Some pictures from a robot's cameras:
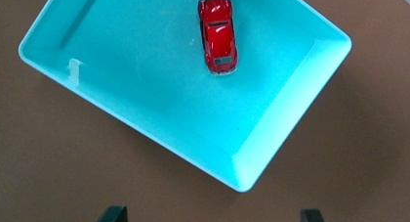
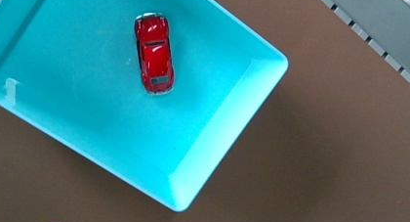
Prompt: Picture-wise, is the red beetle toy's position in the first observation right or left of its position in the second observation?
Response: Right

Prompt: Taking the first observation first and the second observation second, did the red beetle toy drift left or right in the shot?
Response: Left

